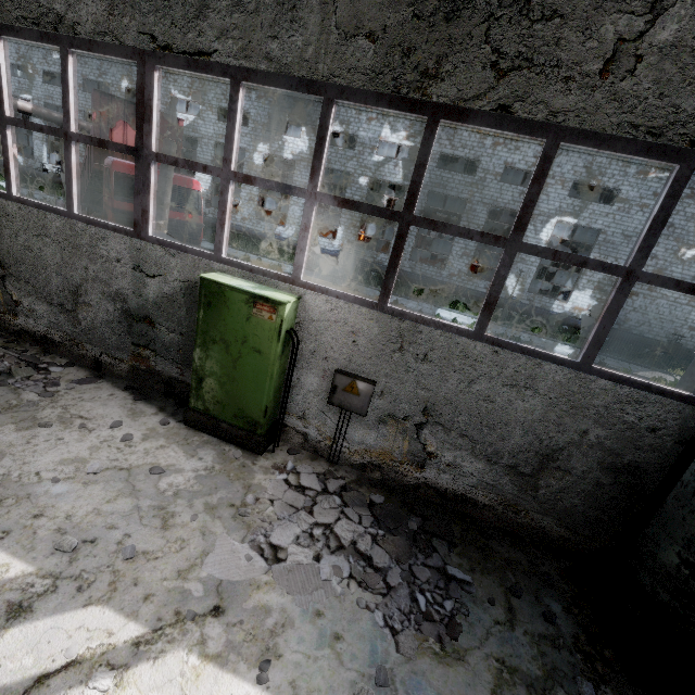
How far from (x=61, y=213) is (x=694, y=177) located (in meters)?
31.4

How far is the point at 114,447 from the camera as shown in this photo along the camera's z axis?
4.85 meters

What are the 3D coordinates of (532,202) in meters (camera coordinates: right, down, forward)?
(2.12, -1.66, 3.97)

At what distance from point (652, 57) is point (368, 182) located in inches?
985

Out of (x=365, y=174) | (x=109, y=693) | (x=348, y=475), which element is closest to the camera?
(x=109, y=693)

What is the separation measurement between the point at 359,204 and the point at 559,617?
552 centimetres

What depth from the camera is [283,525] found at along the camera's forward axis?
14.2 feet

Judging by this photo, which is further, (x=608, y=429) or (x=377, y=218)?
(x=377, y=218)

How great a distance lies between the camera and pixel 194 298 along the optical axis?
5.49m

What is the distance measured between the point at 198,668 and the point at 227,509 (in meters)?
1.62

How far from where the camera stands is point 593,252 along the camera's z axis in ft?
78.1

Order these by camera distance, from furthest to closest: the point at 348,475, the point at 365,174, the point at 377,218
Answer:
1. the point at 377,218
2. the point at 365,174
3. the point at 348,475

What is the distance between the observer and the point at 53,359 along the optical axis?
6469mm

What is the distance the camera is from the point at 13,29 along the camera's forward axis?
16.7ft

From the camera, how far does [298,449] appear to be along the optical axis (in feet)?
18.9

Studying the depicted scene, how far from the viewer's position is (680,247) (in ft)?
73.7

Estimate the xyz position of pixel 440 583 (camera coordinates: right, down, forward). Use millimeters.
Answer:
(1093, 2780, 4090)

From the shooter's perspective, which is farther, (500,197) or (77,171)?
(500,197)

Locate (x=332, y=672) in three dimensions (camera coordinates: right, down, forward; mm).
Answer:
(-129, 2868, 3064)

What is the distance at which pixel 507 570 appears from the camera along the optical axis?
4.50 m

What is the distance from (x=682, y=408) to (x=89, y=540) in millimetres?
6793

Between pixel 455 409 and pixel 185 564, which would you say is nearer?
pixel 185 564

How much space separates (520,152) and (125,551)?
28.5 metres
